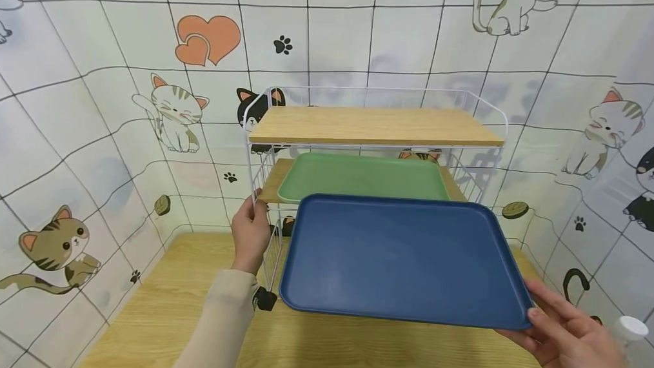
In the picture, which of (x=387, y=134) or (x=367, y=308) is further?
(x=387, y=134)

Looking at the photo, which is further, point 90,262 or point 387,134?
point 90,262

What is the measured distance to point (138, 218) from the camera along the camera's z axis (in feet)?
2.296

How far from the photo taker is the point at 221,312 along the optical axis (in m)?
0.400

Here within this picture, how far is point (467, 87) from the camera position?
2.068 ft

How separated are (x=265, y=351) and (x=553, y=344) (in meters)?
0.481

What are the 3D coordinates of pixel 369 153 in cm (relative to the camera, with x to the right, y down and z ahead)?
(9.8, -7.7, 71.8)

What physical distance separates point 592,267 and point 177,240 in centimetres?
96.7

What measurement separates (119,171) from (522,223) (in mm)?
969

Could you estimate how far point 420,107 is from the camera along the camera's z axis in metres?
0.645

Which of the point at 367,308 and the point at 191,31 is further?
the point at 191,31

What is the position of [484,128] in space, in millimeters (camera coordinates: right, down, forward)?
(265, -102, 521)

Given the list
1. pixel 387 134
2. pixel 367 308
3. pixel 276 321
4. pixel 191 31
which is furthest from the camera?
pixel 276 321

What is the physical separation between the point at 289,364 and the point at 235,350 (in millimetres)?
220

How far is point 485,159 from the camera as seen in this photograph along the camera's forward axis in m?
0.732

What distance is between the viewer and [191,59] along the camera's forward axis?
590 mm

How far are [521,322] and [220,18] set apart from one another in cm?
68.0

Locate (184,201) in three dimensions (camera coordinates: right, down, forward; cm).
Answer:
(-38.9, 5.5, 83.7)

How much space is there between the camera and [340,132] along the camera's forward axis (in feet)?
1.640

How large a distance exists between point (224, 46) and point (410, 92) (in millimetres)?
368

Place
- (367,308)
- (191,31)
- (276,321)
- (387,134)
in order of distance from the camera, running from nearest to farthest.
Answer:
(367,308), (387,134), (191,31), (276,321)

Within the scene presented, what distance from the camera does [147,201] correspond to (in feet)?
2.389

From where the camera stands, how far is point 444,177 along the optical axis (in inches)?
24.09
